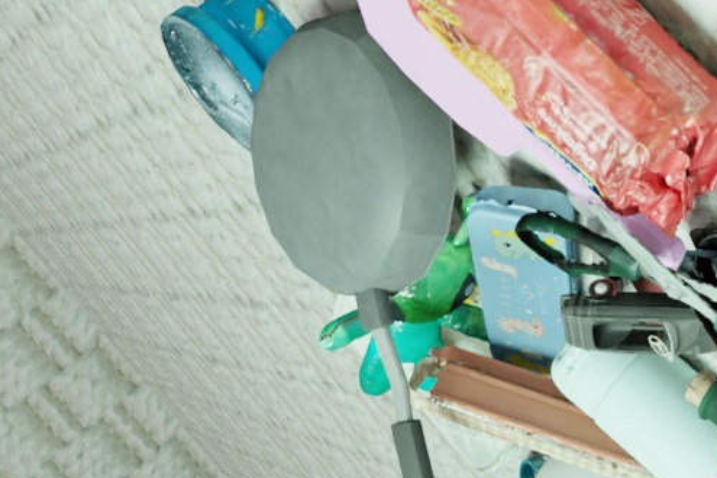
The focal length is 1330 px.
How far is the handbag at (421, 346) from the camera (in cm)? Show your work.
Edge pixels: (349, 326), (528, 454)
True size ≈ 17.6 cm
Apparent size = √((528 - 349)² + (454 - 326)²) = 220 px
Distance from the camera = focal length × true size / apparent size = 1330 × 17.6 / 220 = 106.4 cm
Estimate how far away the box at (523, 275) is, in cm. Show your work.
Edge pixels: (516, 186), (525, 365)
True size ≈ 11.6 cm
Apparent size = √((525 - 516)² + (365 - 186)²) = 179 px
Distance from the camera = focal length × true size / apparent size = 1330 × 11.6 / 179 = 86.2 cm
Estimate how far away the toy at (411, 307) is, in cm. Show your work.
Edge pixels: (319, 344), (467, 231)
True size ≈ 13.0 cm
Apparent size = √((467 - 319)² + (344 - 231)²) = 186 px
Distance from the camera = focal length × true size / apparent size = 1330 × 13.0 / 186 = 93.0 cm
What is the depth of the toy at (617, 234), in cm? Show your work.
Edge pixels: (569, 194), (660, 292)
True size ≈ 7.6 cm
Apparent size = √((660 - 569)² + (292 - 194)²) = 134 px
Distance from the camera = focal length × true size / apparent size = 1330 × 7.6 / 134 = 75.4 cm
